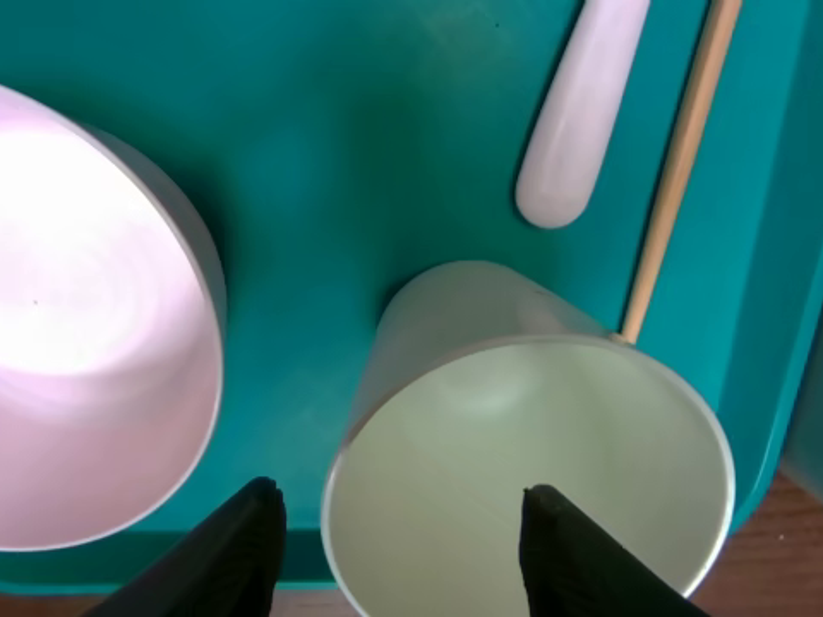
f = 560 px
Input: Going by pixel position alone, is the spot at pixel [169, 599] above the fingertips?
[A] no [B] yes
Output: A
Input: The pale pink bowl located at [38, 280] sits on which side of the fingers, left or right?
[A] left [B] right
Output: A
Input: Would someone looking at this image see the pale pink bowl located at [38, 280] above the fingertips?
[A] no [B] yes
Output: B
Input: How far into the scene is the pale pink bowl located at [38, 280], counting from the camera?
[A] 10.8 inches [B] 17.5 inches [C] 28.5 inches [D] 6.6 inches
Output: D
